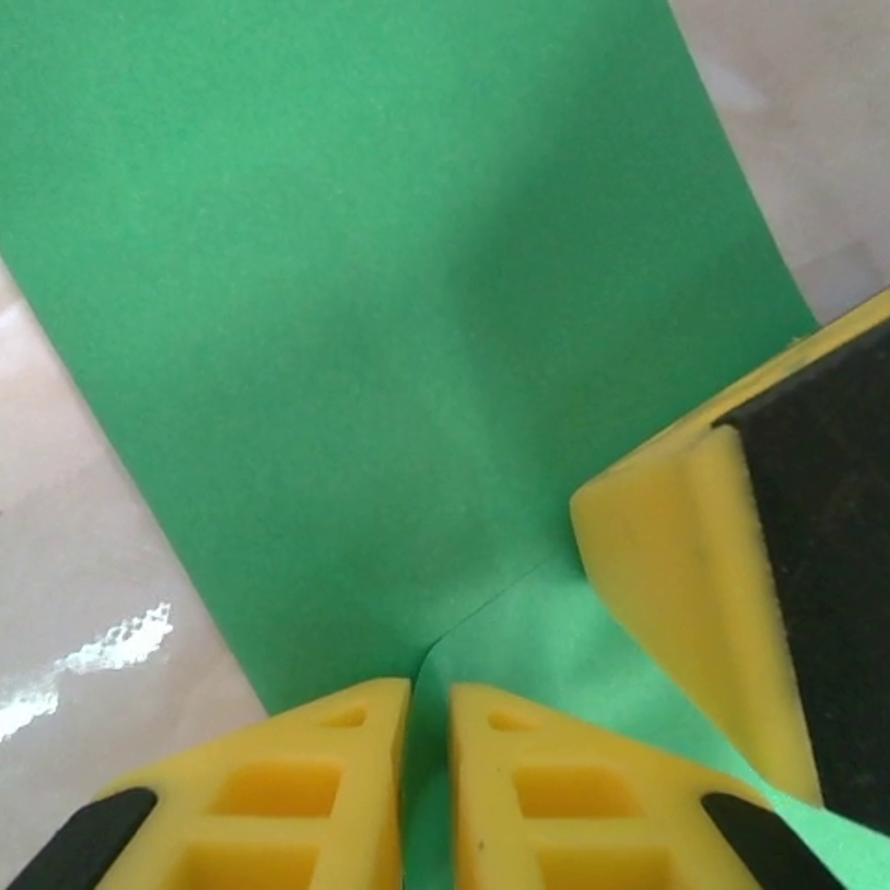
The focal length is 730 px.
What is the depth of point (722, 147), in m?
0.10
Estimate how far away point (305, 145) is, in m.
0.09
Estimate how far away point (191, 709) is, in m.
0.09
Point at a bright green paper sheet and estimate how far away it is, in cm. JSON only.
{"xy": [369, 269], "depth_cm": 9.4}
